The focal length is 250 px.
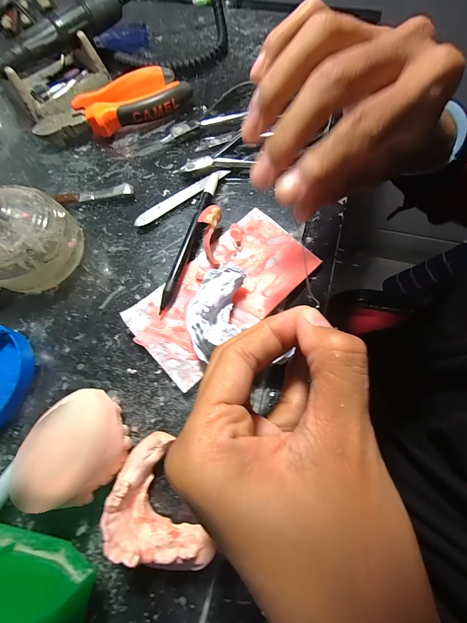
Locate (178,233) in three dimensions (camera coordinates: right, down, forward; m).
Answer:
(-0.048, -0.068, 0.219)

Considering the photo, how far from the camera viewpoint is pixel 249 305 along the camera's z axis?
0.621 feet

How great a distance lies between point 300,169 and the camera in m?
0.11

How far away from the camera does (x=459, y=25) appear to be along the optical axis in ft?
1.59

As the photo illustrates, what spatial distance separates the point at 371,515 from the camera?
0.07 metres

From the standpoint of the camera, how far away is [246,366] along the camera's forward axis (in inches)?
3.87

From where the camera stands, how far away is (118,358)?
187 millimetres

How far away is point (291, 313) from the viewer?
109 millimetres

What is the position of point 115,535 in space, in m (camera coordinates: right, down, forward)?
(-0.061, 0.116, 0.130)

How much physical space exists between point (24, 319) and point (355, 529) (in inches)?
9.52

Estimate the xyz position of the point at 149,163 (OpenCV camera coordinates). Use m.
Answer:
(-0.084, -0.148, 0.251)

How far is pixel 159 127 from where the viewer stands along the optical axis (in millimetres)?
266

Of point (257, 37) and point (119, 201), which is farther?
point (257, 37)

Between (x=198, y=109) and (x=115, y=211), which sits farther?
(x=198, y=109)

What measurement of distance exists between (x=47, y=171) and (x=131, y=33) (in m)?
0.22

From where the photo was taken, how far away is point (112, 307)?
0.652 ft

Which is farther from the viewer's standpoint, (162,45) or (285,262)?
(162,45)

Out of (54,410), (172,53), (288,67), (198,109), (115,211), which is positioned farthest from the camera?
(172,53)

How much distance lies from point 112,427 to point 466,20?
87.3 centimetres

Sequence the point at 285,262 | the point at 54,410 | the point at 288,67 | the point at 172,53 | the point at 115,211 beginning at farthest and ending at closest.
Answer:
the point at 172,53
the point at 115,211
the point at 285,262
the point at 54,410
the point at 288,67

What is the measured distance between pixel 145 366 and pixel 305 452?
0.455ft

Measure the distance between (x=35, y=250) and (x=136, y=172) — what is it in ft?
0.41

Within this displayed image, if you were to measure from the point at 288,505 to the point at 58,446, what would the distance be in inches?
5.34
